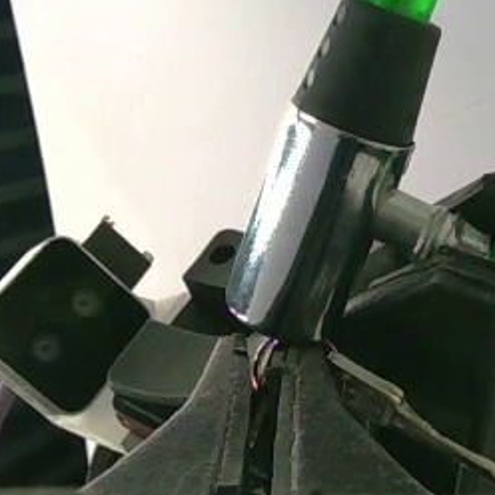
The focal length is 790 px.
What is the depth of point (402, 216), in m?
0.130
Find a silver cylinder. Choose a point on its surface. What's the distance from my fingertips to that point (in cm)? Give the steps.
Where the fingertips would meet: pixel (280, 361), depth ~ 14.9 cm
Silver cylinder: pixel (308, 238), depth ~ 12.5 cm
Forward = object depth - fingertip depth = 12.5 - 14.9 = -2.4 cm
Right of the fingertips ~ 0.5 cm
Down from the fingertips ~ -2.3 cm
Total distance = sqrt(forward**2 + right**2 + down**2) = sqrt((-2.4)**2 + 0.5**2 + (-2.3)**2) = 3.4 cm
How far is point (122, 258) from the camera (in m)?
0.258
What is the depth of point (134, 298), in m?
0.248
